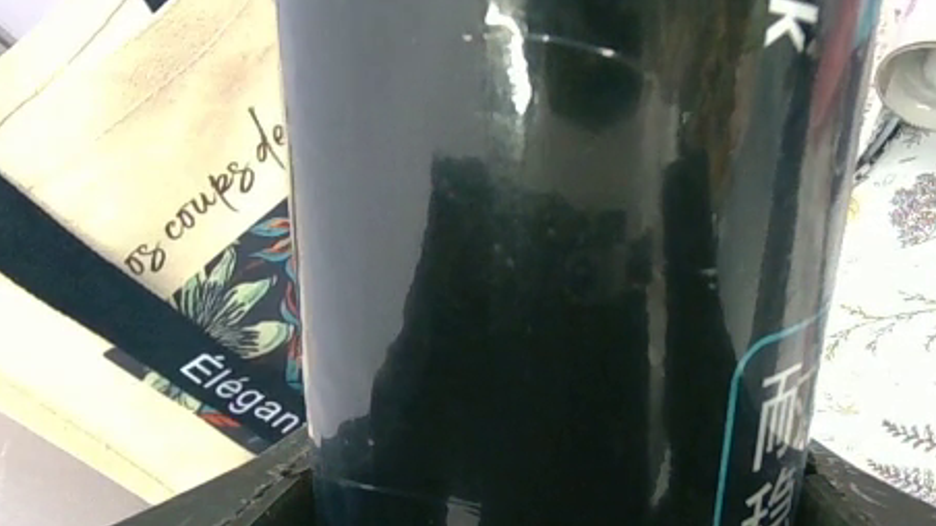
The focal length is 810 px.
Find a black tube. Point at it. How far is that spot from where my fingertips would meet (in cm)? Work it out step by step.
Where the fingertips would meet: pixel (553, 415), depth ≈ 14.9 cm
Black tube: pixel (572, 135), depth ≈ 7.2 cm
Ahead = object depth - fingertip depth = 7.2 - 14.9 = -7.7 cm
Right of the fingertips ≈ 0.3 cm
Down from the fingertips ≈ -3.5 cm
Total distance = √(ahead² + right² + down²) = √((-7.7)² + 0.3² + (-3.5)²) = 8.5 cm
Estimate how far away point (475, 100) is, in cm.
7.2
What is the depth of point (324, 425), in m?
0.09
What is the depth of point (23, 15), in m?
0.59
